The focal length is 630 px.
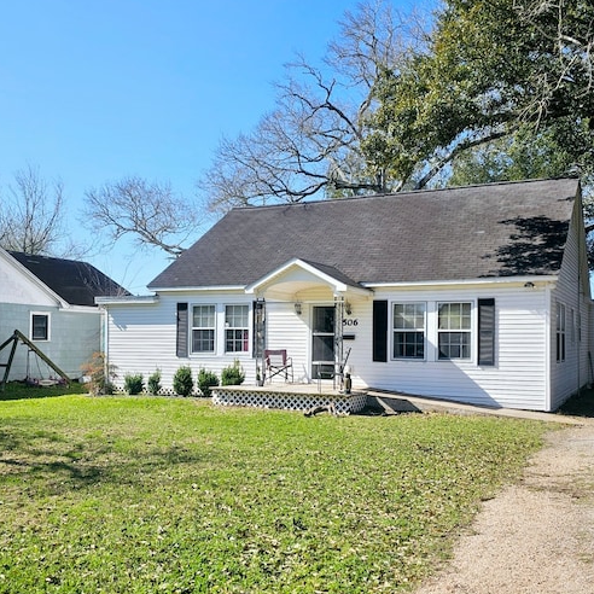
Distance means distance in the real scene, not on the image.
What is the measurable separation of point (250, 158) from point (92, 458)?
2279 cm

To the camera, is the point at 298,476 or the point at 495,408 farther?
the point at 495,408

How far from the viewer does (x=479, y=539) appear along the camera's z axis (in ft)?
17.2

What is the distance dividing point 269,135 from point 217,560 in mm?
26224

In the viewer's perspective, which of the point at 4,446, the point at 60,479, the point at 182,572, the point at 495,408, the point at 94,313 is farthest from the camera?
the point at 94,313

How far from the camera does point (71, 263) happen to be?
86.7ft

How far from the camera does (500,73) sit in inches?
495

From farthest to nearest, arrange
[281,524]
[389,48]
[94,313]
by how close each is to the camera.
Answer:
[389,48]
[94,313]
[281,524]

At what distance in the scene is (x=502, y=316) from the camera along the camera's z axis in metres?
13.8

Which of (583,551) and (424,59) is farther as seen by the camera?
(424,59)

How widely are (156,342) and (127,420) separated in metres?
5.58

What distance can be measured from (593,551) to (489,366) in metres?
9.23

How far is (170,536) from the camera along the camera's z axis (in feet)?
17.1

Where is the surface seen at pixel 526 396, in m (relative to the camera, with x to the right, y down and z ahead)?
(5.00, 2.17, 13.61)

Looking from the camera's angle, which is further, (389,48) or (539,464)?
(389,48)

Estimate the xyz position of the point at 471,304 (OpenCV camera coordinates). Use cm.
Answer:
(390, 18, 1410)

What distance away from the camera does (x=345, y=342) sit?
50.5 ft

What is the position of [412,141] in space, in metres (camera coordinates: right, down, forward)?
(2.48, -3.34, 13.76)

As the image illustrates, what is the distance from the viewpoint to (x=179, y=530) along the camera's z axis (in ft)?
17.6

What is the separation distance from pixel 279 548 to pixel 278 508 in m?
1.07

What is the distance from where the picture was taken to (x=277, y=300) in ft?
52.4

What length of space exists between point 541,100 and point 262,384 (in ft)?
28.2

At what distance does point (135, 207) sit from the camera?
3181 centimetres
